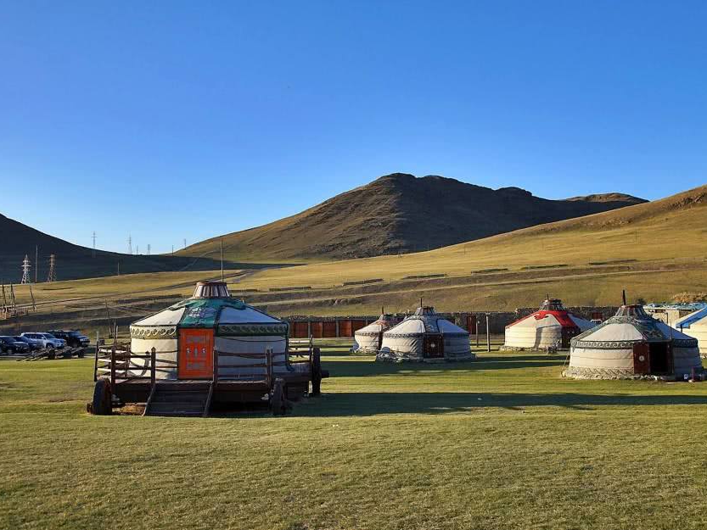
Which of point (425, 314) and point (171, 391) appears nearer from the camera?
point (171, 391)

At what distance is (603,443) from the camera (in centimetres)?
1037

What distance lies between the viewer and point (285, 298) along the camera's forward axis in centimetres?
6326

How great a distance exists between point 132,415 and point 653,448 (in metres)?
10.6

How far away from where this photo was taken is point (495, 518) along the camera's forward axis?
23.2 feet

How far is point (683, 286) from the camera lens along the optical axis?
54.0 m

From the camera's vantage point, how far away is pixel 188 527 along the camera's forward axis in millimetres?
6858

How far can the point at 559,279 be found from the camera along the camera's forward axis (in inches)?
2312

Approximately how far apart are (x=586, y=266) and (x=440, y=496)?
59857 mm

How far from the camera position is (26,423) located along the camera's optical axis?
475 inches

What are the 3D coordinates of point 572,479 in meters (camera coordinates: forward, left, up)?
(8.35, -2.47, -2.43)

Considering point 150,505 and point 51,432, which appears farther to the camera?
point 51,432

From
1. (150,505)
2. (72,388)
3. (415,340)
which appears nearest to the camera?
(150,505)

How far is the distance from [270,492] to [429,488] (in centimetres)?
170

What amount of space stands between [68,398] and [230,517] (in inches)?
503

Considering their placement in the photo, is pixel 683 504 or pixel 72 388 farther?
pixel 72 388

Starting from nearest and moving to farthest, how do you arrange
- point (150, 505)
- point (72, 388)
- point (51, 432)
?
point (150, 505) < point (51, 432) < point (72, 388)

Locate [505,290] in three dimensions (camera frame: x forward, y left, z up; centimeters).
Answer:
(5709, -1172, -197)

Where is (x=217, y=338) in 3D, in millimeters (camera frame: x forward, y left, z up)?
(19045, 3470, -1890)

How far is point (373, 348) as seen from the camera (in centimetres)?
3680

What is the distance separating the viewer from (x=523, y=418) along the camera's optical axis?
12726 millimetres

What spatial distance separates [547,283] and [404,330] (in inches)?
1140

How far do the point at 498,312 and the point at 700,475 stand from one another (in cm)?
4283
